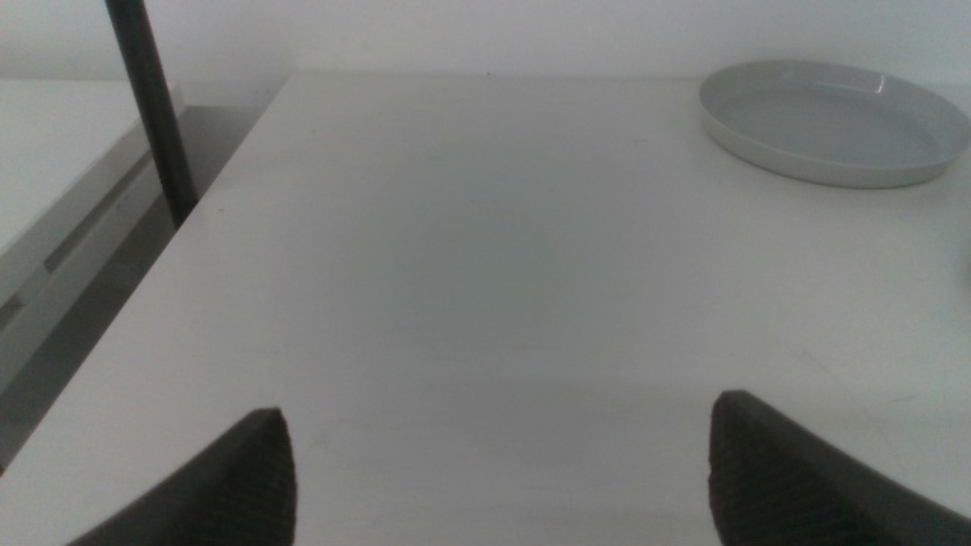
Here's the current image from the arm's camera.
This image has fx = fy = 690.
In the end effector's own frame, reaching the dark upright post near (149, 105) takes a move of 7.6 inches left, 0.6 inches up and 11.9 inches forward.
